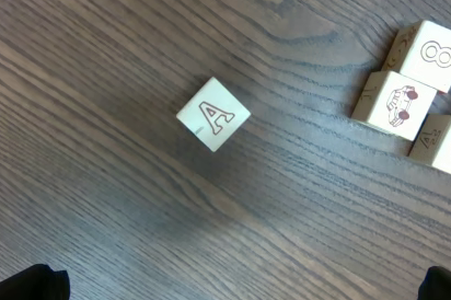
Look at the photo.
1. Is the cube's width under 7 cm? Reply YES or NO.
YES.
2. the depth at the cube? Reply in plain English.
Approximately 19.3 cm.
